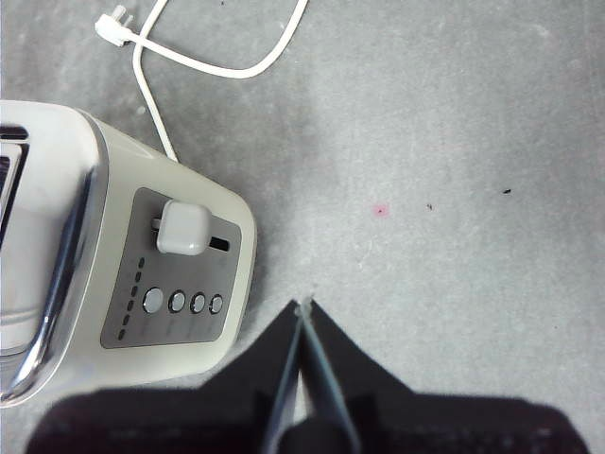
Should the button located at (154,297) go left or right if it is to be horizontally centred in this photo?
Right
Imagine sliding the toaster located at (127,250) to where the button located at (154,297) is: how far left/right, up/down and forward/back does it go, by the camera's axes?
0.7 centimetres to the right, 2.7 centimetres down and 2.0 centimetres forward
